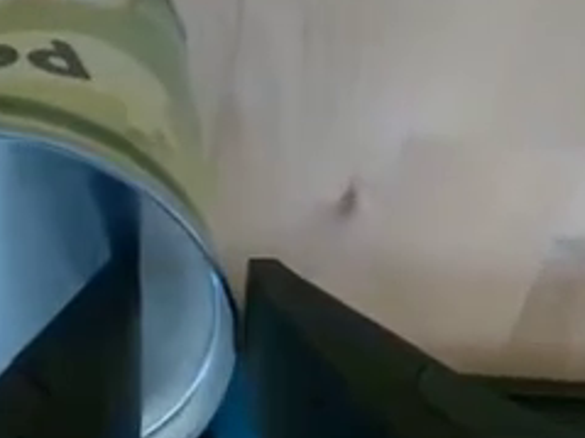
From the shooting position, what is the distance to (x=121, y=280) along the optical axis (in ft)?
0.310

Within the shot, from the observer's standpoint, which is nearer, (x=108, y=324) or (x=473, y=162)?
(x=108, y=324)

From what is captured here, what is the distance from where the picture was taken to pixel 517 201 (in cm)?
22.8

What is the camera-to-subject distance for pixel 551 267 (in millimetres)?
244

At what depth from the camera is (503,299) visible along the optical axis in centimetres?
24.7

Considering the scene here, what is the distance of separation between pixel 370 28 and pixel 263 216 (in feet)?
0.186

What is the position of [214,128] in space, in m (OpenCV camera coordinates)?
(-0.020, -0.023, 0.198)

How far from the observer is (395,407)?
7.1 cm

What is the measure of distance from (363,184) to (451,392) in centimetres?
14.4

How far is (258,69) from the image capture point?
192 millimetres

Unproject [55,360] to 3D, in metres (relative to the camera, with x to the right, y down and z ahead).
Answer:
(-0.022, 0.013, 0.072)

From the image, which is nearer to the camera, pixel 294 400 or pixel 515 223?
pixel 294 400

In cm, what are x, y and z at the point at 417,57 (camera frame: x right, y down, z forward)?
(2.8, -3.9, 19.8)

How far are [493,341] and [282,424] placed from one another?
6.81 inches

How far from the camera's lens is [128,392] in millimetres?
84

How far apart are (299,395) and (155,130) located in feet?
0.128

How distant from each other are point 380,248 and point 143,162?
14.1cm

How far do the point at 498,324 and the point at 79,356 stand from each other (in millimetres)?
197

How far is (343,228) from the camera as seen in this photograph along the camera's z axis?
0.733 ft

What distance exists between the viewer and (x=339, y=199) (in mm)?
217
